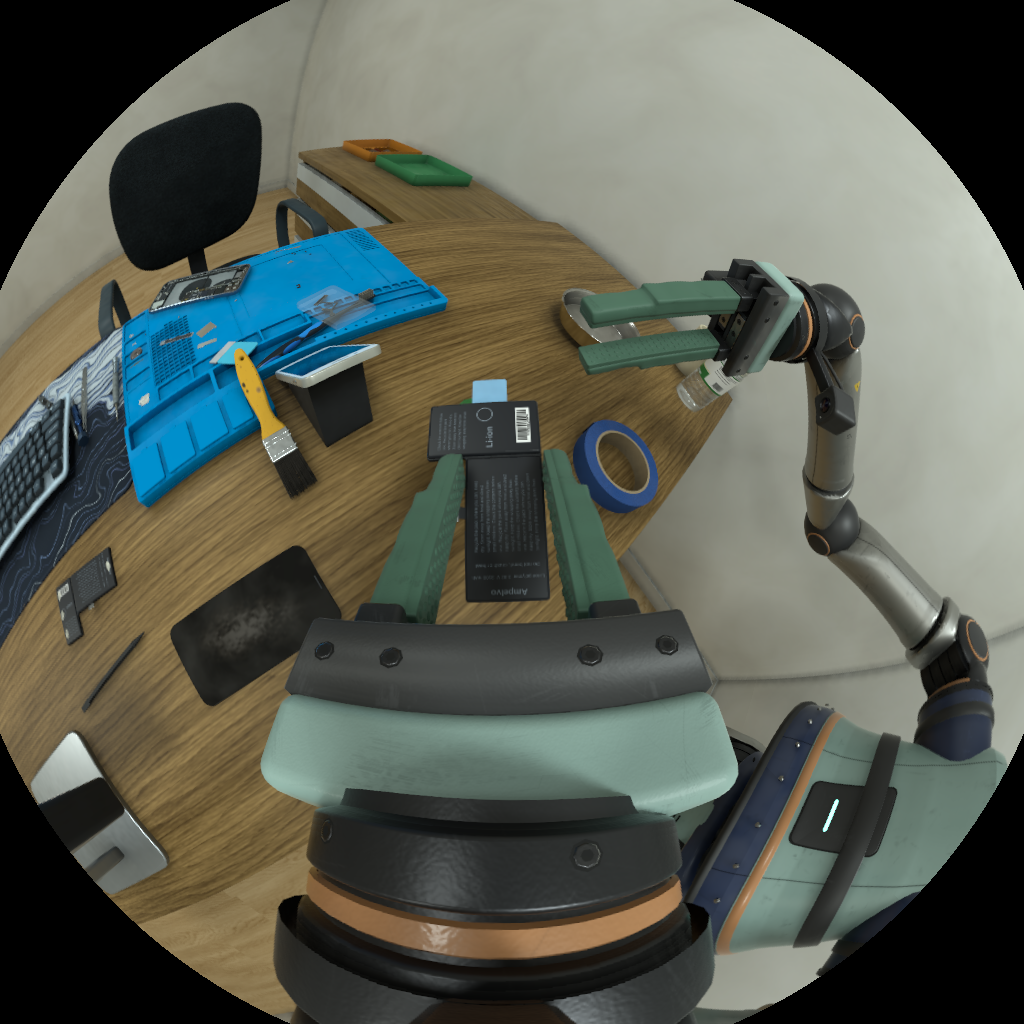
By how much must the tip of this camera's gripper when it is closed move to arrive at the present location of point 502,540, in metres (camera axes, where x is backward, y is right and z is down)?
(0.008, 0.000, 0.036)

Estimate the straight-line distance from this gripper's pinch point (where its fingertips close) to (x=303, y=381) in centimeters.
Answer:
15.8

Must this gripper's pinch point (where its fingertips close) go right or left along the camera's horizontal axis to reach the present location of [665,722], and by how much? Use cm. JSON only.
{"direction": "right", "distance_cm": 2.9}

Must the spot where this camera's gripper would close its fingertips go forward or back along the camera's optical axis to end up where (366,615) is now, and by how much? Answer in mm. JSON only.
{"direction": "back", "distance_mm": 92}

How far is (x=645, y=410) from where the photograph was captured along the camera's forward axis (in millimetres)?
471

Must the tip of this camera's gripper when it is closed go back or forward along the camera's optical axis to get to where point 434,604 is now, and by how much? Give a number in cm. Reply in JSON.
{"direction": "back", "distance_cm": 6.9}

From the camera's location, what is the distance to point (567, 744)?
0.04m

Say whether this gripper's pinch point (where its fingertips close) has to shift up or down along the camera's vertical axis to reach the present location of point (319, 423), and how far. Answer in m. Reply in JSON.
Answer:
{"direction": "up", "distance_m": 0.052}

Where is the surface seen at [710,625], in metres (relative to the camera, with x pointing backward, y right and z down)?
(-1.121, 0.787, 0.450)

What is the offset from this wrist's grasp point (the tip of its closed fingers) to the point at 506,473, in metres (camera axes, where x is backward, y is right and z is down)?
(-0.001, 0.002, 0.003)

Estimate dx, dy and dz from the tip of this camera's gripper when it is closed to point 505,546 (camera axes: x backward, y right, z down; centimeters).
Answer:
(0.9, 0.1, 3.9)

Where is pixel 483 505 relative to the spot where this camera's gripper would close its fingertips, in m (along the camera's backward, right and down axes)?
(0.003, -0.010, 0.020)

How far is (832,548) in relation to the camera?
28.9 centimetres

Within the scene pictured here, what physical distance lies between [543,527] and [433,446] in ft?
0.24

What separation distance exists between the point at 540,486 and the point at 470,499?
0.04 meters

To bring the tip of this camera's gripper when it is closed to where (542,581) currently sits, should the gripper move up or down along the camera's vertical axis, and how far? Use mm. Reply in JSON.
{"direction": "down", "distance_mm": 55}

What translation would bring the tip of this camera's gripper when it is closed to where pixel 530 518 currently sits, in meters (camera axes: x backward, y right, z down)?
(0.006, 0.013, 0.026)

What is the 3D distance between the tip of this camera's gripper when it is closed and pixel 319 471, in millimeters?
191

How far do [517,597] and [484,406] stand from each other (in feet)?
0.34

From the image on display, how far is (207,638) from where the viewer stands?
176 mm
